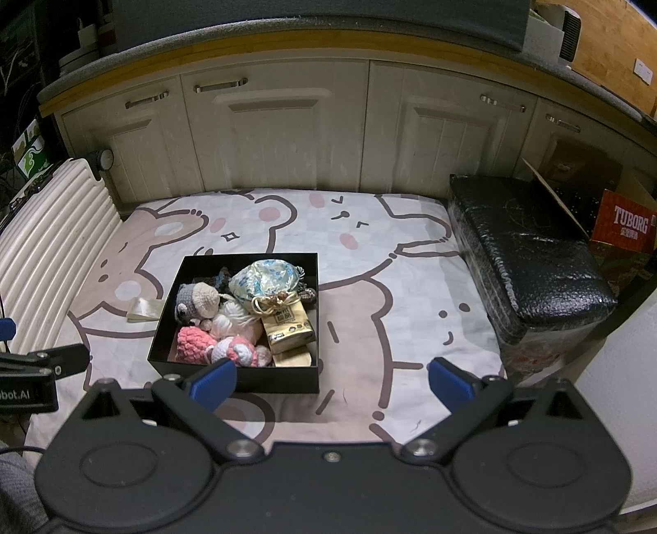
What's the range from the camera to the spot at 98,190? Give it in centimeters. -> 49.1 centimeters.
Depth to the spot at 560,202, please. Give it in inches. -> 17.1 inches.
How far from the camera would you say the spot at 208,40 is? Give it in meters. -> 0.342 meters.
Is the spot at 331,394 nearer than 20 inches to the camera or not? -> Yes.
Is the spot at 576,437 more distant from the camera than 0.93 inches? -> Yes.
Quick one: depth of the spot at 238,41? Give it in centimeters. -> 35.5 centimeters.
